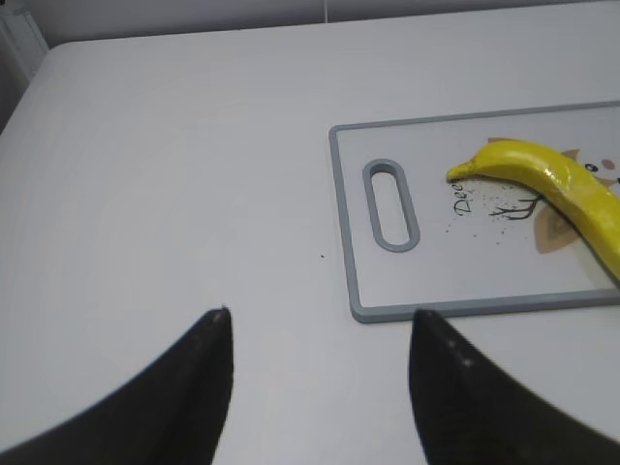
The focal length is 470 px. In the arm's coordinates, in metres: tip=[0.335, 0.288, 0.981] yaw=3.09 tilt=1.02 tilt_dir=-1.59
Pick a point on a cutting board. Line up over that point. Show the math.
Cutting board: at (485, 247)
Going straight down, the gripper lands: below the picture
Offset right in the picture: about 0.132 m
Offset up in the picture: about 0.180 m
Picture right, in the arm's axes = (cos(yaw), sin(yaw)) = (cos(3.09), sin(3.09)) = (-0.999, 0.052)
Picture up, in the arm's axes = (-sin(yaw), cos(yaw)) = (-0.052, -0.999)
Move = offset right * picture right + offset up * picture up = 0.132 * (-0.999, 0.052) + 0.180 * (-0.052, -0.999) = (-0.141, -0.173) m
Goal = tip + move = (0.335, 0.288) + (-0.141, -0.173) = (0.194, 0.115) m
Distance to move = sqrt((-0.141)^2 + (-0.173)^2) = 0.223 m
Already lined up (within 0.02 m)? 0.223 >= 0.02, so no
